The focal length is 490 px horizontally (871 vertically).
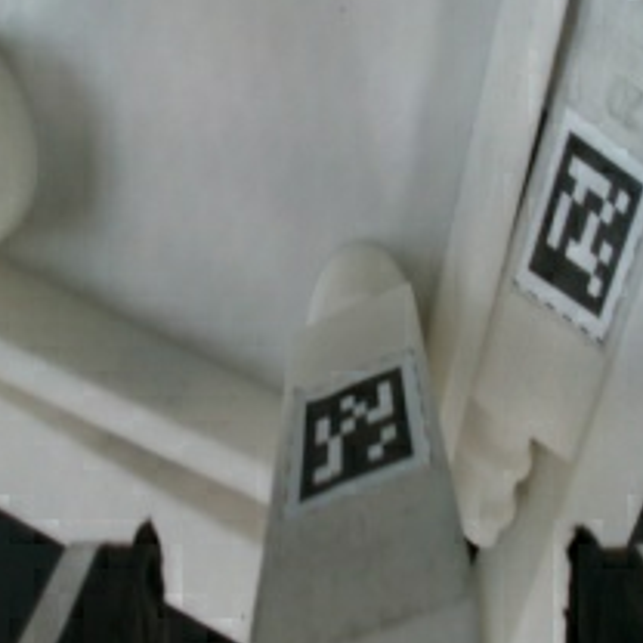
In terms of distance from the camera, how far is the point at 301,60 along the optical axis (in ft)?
0.418

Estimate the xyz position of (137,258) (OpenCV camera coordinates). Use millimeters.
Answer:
(-52, -10, 140)

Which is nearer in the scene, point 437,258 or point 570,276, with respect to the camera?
point 570,276

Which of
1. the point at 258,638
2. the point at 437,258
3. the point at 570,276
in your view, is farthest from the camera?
the point at 437,258

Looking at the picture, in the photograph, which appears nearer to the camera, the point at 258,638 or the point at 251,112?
the point at 258,638

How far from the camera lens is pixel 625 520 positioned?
127 millimetres

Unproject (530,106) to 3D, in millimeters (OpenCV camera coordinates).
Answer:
(45, -26, 105)

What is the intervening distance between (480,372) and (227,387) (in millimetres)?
70

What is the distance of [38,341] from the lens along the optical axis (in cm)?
12.6

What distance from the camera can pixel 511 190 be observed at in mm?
110

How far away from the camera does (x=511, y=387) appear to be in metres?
0.121

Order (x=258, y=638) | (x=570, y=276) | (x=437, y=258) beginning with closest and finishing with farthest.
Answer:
(x=258, y=638)
(x=570, y=276)
(x=437, y=258)

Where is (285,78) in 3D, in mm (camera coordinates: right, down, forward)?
(-9, -36, 128)

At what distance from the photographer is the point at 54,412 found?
0.425ft

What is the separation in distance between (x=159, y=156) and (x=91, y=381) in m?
0.037

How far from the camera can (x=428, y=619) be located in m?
0.061

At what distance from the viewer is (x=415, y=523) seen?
0.071 metres

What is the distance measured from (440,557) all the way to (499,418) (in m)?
0.064

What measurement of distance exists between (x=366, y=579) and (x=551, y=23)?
3.04 inches

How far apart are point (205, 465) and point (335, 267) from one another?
1.80 inches

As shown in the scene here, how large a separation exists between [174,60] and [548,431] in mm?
110

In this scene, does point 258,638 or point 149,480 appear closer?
point 258,638

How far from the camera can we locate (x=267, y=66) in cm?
12.8
